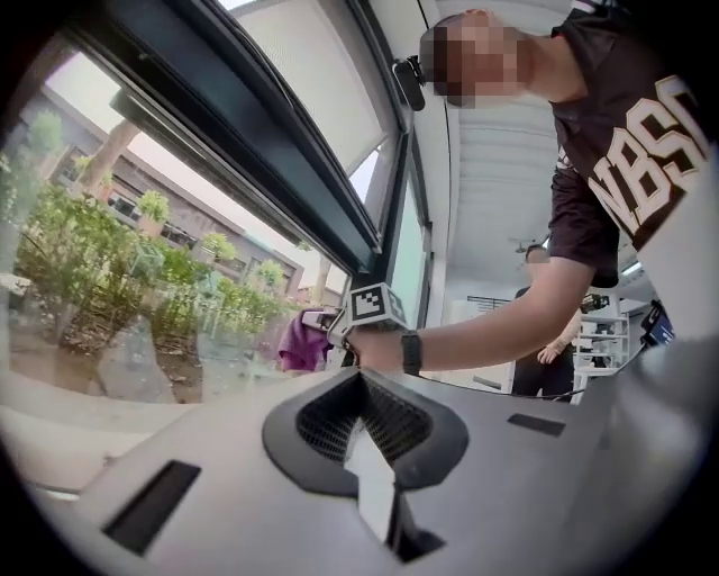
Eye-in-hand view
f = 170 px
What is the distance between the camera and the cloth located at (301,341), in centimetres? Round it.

Approximately 31 centimetres.

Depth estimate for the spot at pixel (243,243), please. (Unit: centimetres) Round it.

Approximately 26 centimetres.

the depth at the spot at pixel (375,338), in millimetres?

Approximately 237 millimetres.

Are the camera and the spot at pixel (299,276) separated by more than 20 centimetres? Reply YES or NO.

YES.

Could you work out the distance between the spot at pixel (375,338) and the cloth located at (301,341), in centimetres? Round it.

Approximately 15 centimetres.

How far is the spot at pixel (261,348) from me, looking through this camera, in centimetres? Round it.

Approximately 31 centimetres.

